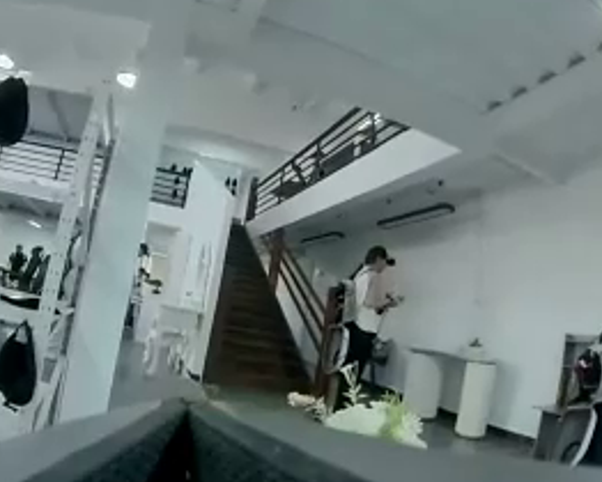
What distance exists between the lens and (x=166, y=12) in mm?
1660

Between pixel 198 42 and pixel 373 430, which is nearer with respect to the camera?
pixel 373 430

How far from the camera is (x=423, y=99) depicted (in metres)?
2.46

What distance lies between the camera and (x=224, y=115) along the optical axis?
5233 millimetres

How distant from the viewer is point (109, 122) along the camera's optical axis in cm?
135.6

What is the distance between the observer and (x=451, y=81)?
7.803ft

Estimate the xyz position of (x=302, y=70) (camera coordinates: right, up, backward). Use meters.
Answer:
(0.050, 1.035, -2.036)

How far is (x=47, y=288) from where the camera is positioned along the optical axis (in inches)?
34.69

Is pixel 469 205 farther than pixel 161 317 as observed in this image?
Yes

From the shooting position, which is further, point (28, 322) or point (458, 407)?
point (458, 407)

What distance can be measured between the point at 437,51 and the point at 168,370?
3.70m

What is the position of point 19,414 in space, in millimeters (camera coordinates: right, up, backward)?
(-845, -584, -793)

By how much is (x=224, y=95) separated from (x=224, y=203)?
225.5 centimetres

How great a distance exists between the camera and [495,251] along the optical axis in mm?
3672

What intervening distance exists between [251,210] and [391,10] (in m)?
4.33

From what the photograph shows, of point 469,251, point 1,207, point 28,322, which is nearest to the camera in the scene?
point 28,322

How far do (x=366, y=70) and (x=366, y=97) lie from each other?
0.661 feet

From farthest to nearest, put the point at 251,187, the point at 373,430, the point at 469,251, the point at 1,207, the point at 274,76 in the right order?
the point at 251,187 > the point at 469,251 > the point at 274,76 > the point at 1,207 > the point at 373,430

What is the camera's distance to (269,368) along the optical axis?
3.85m

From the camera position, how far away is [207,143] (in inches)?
218.17

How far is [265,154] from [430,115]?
373.1 cm

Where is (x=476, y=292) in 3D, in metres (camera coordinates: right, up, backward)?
(1.872, -0.536, -3.758)

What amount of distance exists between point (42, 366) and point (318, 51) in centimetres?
222.9
